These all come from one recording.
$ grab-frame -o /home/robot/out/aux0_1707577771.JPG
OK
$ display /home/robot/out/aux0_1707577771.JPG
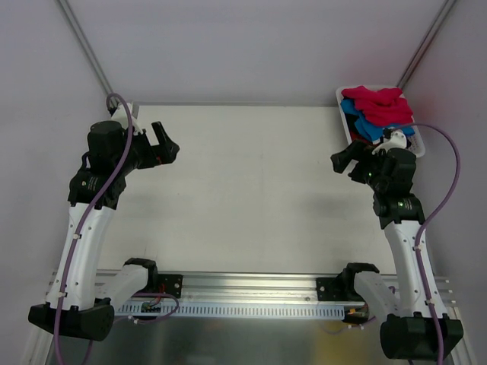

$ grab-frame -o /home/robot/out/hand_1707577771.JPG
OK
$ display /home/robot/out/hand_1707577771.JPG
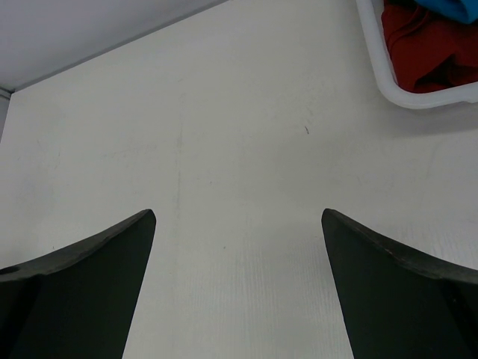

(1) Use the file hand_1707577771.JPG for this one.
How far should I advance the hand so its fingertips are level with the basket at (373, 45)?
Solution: 20.0 centimetres
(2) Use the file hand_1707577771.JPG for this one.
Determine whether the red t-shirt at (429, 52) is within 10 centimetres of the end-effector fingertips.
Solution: nope
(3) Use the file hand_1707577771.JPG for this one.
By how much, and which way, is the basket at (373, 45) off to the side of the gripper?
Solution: right 13.1 centimetres
